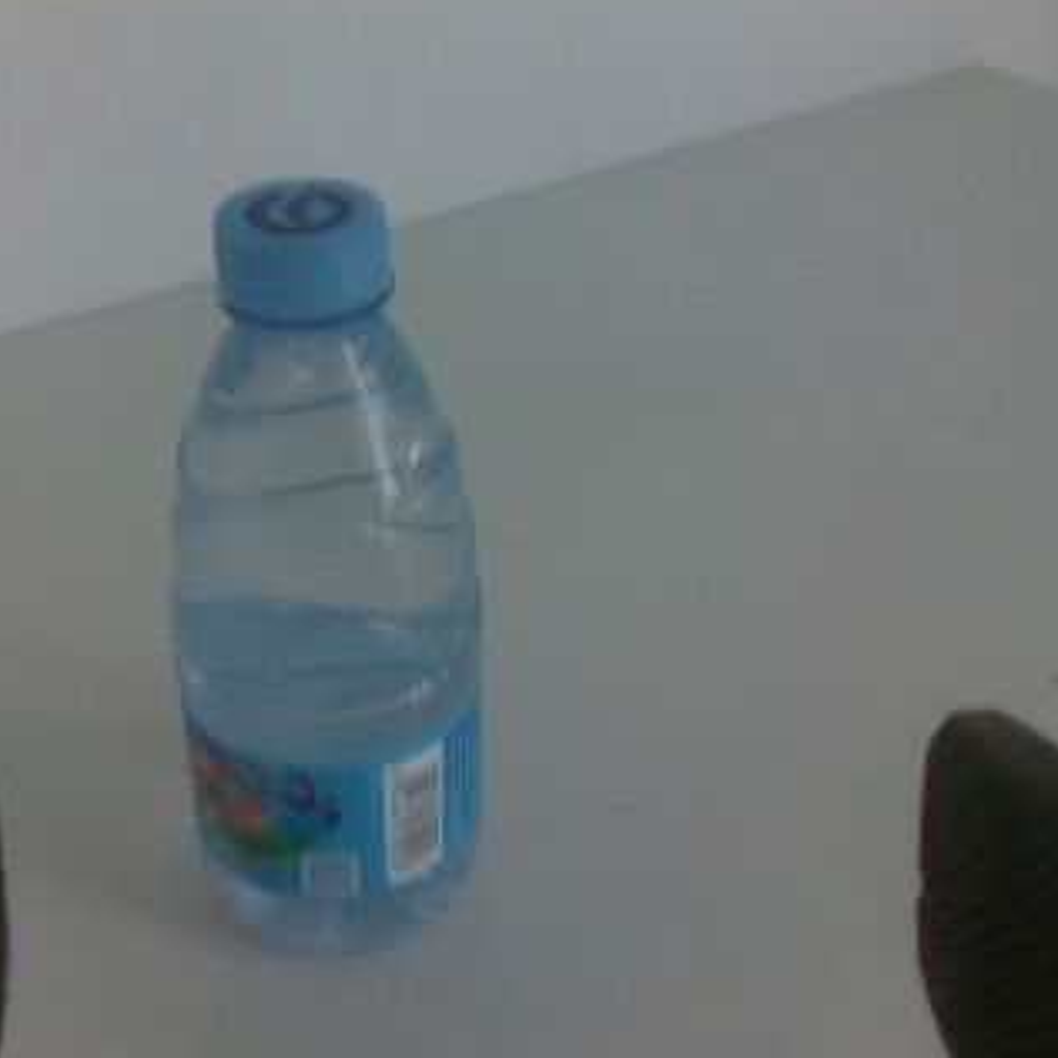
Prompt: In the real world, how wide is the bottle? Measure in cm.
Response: About 6.5 centimeters, judging by the image.

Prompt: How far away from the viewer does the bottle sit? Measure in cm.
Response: 31.1 centimeters from the camera.

